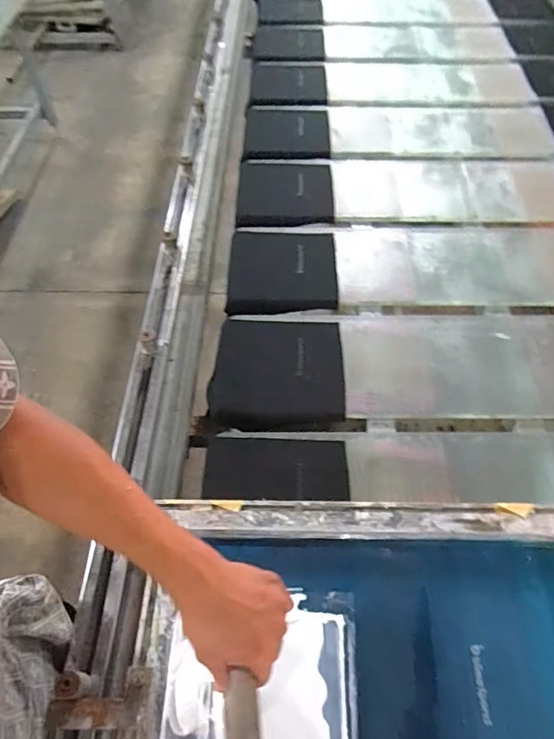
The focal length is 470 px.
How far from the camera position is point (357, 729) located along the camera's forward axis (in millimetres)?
428

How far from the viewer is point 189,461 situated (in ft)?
2.357

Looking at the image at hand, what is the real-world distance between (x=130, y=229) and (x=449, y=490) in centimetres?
179.8

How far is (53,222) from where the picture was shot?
1919 millimetres

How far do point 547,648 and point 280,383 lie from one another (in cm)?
47.3

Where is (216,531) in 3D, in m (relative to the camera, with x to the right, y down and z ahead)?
(-0.071, 0.199, 0.543)

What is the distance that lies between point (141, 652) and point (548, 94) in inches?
57.19

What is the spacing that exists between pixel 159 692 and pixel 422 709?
0.886 ft

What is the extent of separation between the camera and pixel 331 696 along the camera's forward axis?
448mm

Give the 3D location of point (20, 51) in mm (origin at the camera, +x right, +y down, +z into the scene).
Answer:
(-1040, -1258, 2176)

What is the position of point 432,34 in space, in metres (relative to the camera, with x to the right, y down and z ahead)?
(0.434, -0.900, 1.434)

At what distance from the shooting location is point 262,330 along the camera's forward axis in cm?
78.0

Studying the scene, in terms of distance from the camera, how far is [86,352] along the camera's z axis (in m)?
1.639

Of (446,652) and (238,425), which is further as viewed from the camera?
(238,425)

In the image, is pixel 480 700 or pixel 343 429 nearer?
pixel 480 700

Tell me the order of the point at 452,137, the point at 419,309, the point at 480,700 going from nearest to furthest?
the point at 480,700 → the point at 419,309 → the point at 452,137

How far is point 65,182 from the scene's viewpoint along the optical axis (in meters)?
1.982

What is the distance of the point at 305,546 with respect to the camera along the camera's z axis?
547mm

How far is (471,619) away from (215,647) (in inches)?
12.00

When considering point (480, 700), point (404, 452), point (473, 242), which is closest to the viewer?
point (480, 700)

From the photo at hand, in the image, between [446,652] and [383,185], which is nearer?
[446,652]

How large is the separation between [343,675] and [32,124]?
7.322 ft

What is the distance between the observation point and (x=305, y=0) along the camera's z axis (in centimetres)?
157.2
